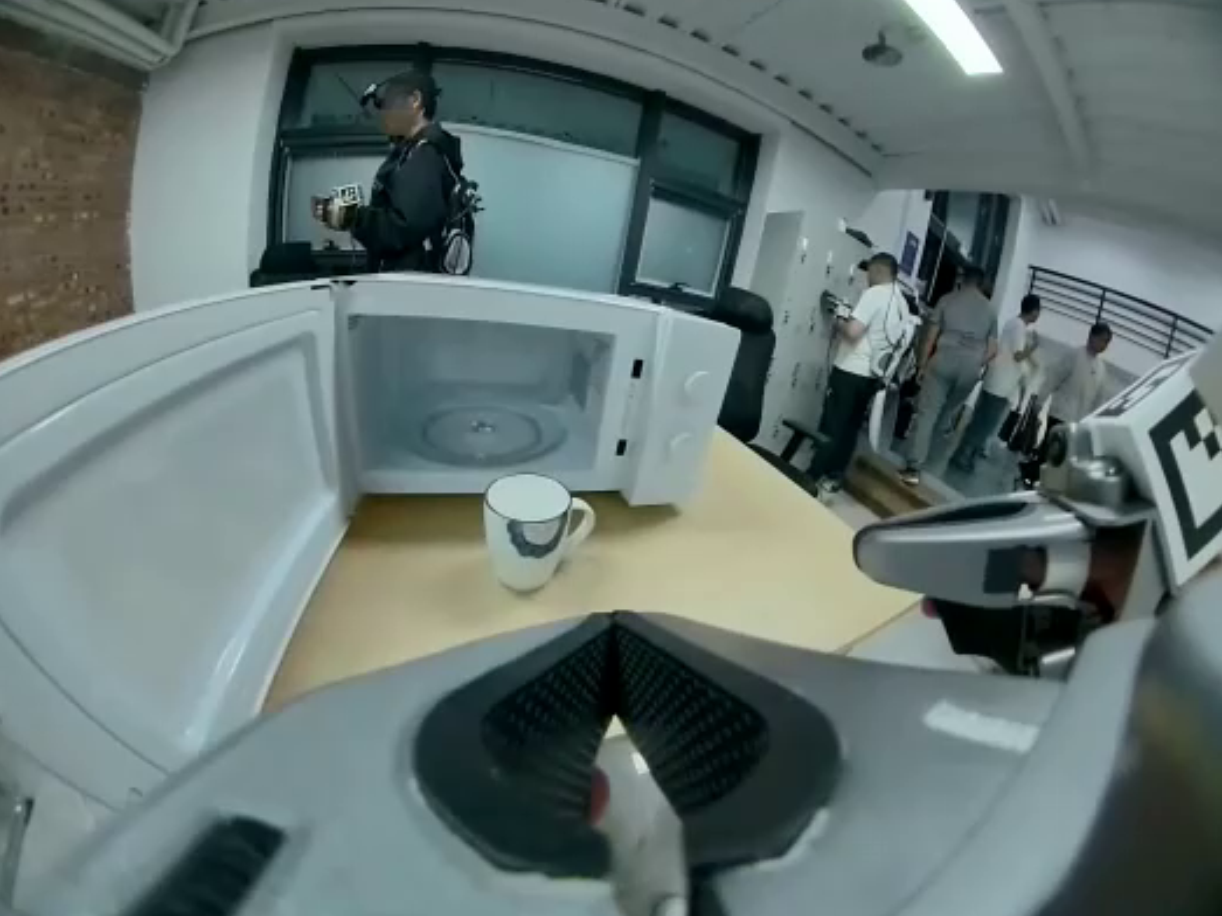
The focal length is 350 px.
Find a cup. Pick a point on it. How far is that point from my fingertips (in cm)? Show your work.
Where the fingertips would meet: pixel (623, 611), depth: about 11.0 cm
Cup: pixel (529, 533), depth: about 27.6 cm
Ahead = object depth - fingertip depth = 27.6 - 11.0 = 16.6 cm
Right of the fingertips: about -6.5 cm
Down from the fingertips: about 1.4 cm
Total distance = sqrt(ahead^2 + right^2 + down^2) = sqrt(16.6^2 + (-6.5)^2 + 1.4^2) = 17.9 cm
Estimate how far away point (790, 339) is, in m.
2.358
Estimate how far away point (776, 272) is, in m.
2.258
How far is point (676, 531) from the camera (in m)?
0.435
